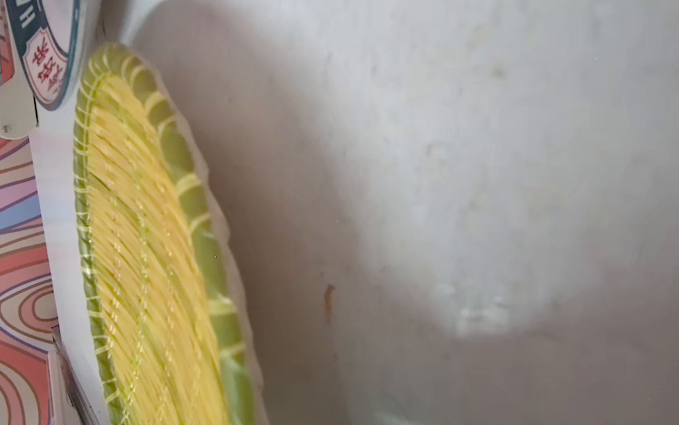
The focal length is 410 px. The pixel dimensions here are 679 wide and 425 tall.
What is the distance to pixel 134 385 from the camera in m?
0.177

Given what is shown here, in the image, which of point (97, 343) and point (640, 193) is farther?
point (97, 343)

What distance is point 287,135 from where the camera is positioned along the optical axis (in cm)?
9.3

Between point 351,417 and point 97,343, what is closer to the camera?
point 351,417

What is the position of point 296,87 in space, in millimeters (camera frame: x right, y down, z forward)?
(-10, -25, 88)

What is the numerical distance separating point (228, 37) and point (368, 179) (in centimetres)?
5.4

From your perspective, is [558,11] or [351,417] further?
[351,417]

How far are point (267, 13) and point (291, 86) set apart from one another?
0.017 meters

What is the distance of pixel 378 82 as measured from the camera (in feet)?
0.247

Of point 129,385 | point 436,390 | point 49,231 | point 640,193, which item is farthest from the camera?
point 49,231

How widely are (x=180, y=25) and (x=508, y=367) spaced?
0.116 metres

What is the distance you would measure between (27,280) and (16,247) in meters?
0.043

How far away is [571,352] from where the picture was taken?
64 millimetres

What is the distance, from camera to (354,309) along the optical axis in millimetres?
91

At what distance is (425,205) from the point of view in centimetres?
7.4

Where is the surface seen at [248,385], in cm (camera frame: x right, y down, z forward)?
(-1.6, 2.8, 7.0)

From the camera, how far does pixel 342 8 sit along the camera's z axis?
0.077 metres

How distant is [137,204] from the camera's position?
142 mm

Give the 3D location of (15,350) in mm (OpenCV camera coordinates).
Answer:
(-417, 168, 454)

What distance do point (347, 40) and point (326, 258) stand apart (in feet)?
0.138

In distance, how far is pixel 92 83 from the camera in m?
0.133

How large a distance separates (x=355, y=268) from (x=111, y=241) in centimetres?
13.5

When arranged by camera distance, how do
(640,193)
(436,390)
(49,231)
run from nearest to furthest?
1. (640,193)
2. (436,390)
3. (49,231)
